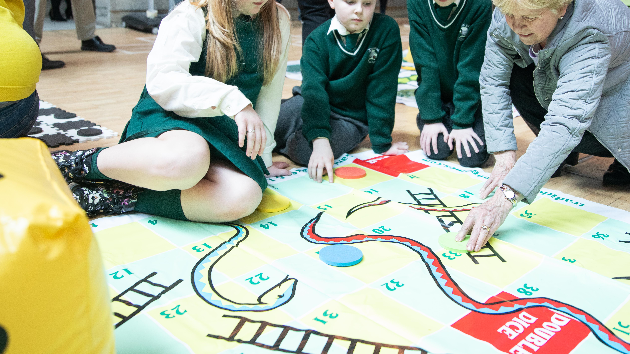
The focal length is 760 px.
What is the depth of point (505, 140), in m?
2.225
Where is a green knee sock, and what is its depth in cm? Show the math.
Pixel: (160, 203)
Edges: (137, 199), (182, 208)
Size in the image = √((182 − 137)² + (208 − 199)²) = 46 px
Physical size ≈ 12.2 cm
Distance = focal length × physical size / size in the image = 760 × 12.2 / 46 = 201.6 cm
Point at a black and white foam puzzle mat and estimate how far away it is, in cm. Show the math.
Pixel: (65, 127)
Edges: (35, 122), (115, 136)
Size in the image = √((115 − 35)² + (136 − 122)²) = 81 px
Physical size ≈ 29.1 cm
Distance = focal length × physical size / size in the image = 760 × 29.1 / 81 = 273.0 cm
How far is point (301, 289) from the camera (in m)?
1.695
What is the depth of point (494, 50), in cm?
229.9
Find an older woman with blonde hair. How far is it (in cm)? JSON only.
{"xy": [571, 87], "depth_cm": 197.9}
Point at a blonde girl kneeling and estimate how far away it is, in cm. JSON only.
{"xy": [203, 97], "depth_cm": 188.2}
